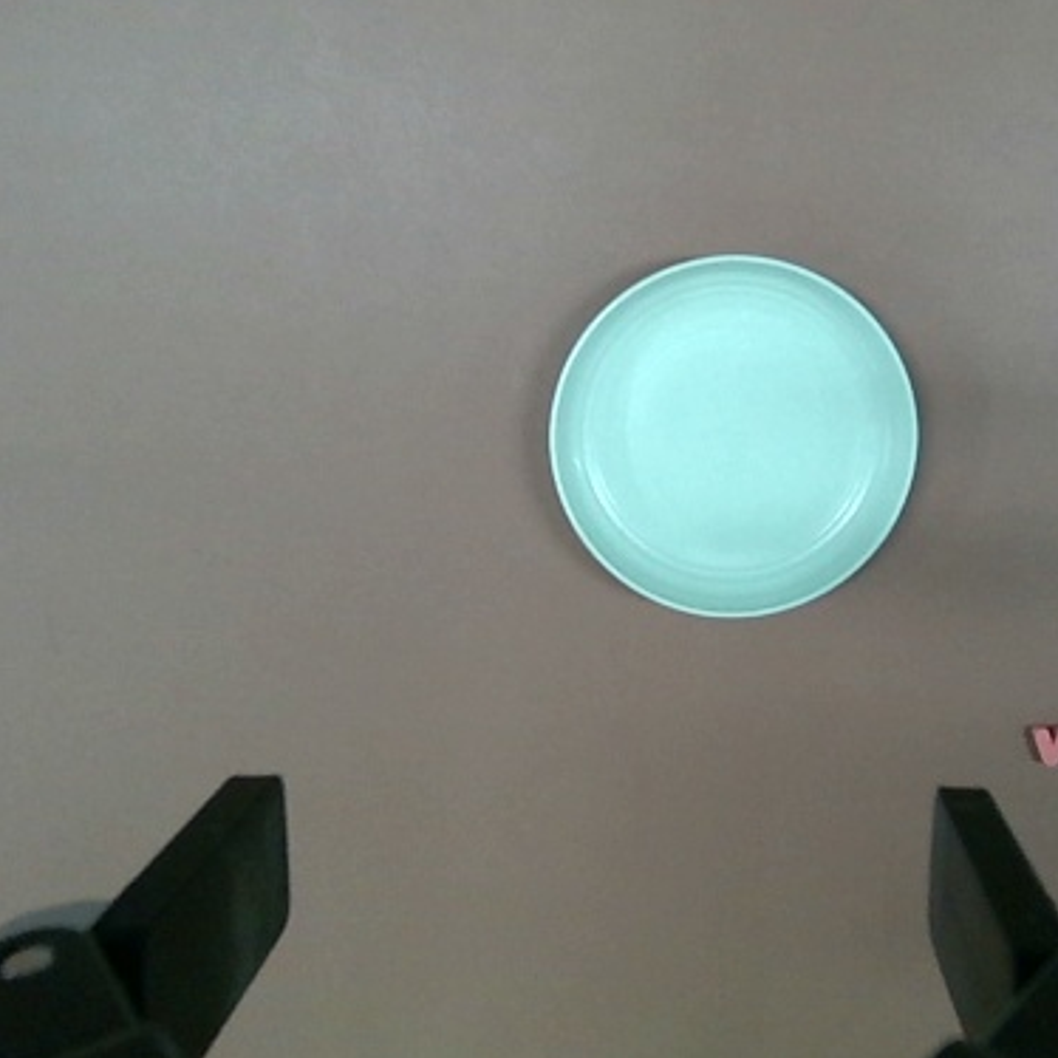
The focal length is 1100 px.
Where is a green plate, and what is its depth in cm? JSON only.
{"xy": [736, 437], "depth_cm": 61.7}
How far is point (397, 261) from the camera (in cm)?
60.1
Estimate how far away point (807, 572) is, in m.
0.617
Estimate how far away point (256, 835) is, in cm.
13.8
